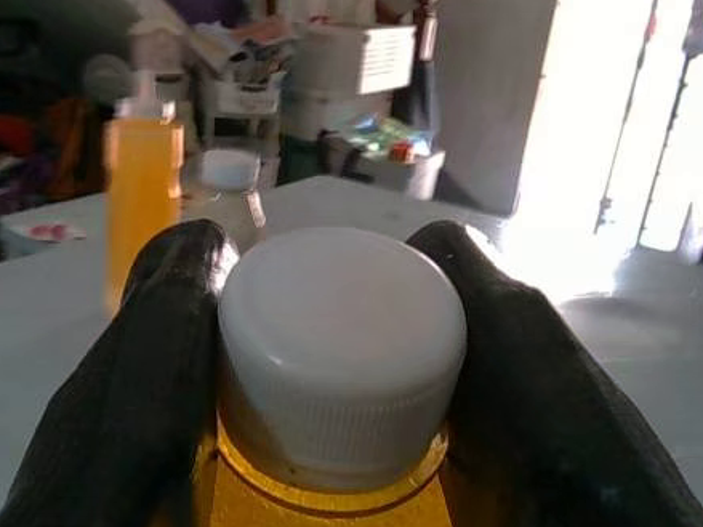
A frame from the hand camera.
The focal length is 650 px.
Would choosing the orange juice bottle @ <143, 138> be an error if the request was for whichever of the orange juice bottle @ <143, 138> and the white cap @ <341, 324> is further right in the image?

yes

Which direction, as seen by the camera, would carry the white cap @ <341, 324> away from the orange juice bottle @ <143, 138> rather than toward it: right or left?

right

A list sorted from nearest to farthest from the camera puts the orange juice bottle @ <143, 138> before the white cap @ <341, 324>. Is that order correct or wrong?

wrong

